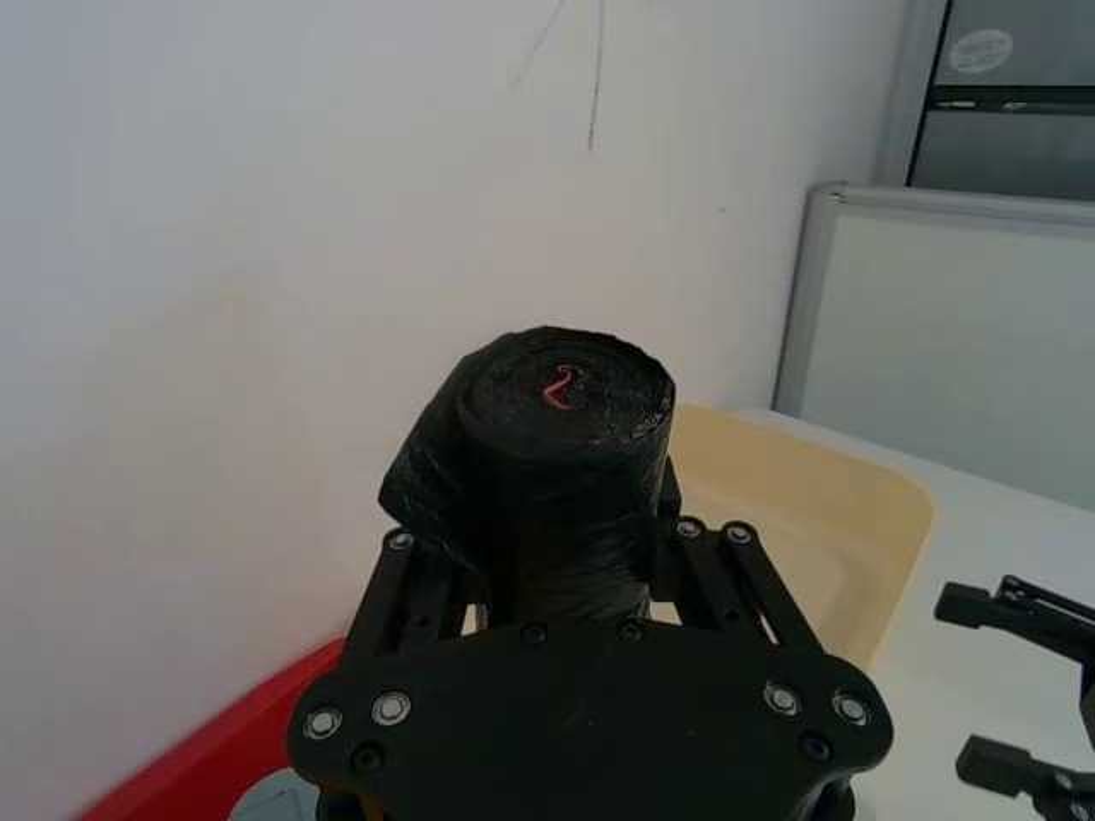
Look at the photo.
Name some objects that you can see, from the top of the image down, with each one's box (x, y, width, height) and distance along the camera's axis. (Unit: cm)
- whiteboard: [777, 186, 318, 324]; 74.0 cm
- beige plastic tray: [671, 405, 263, 262]; 54.8 cm
- red plastic container: [77, 640, 267, 181]; 32.2 cm

